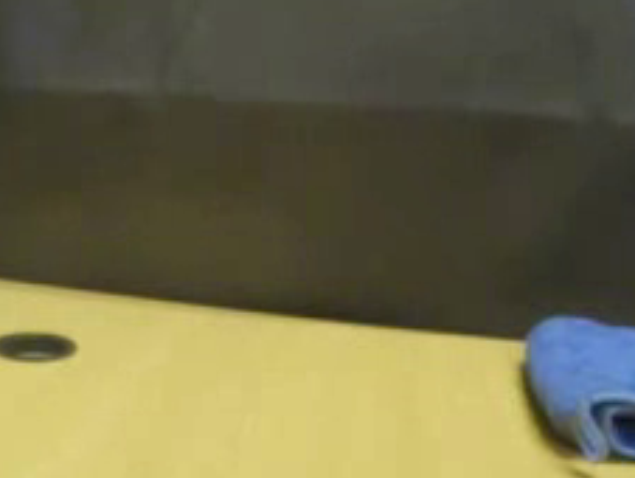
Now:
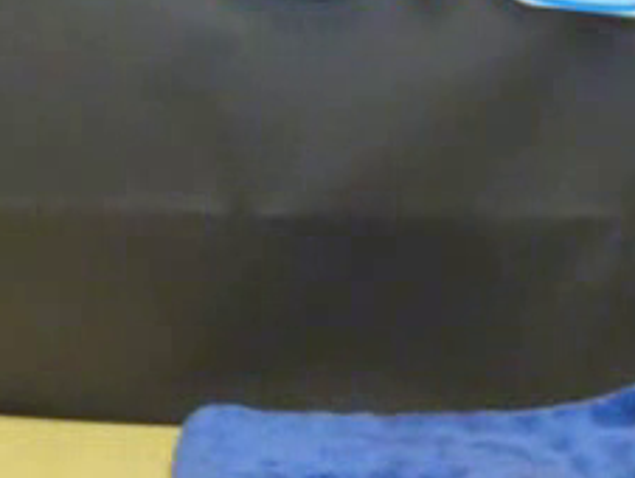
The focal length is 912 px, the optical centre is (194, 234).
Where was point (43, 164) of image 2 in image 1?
[403, 63]
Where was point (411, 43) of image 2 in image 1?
out of view
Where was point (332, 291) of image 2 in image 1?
out of view
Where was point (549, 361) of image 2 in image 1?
out of view
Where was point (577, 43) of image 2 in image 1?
out of view
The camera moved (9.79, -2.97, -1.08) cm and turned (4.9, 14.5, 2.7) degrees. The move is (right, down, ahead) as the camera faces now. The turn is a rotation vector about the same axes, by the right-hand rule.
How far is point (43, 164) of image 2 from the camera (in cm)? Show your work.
Match in image 1: (403, 63)
Lens distortion: too large to triangulate
Depth by eye: about 71.5 cm
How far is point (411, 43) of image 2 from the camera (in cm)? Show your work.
Match in image 1: out of view, so can't triangulate
Depth by eye: about 70.6 cm
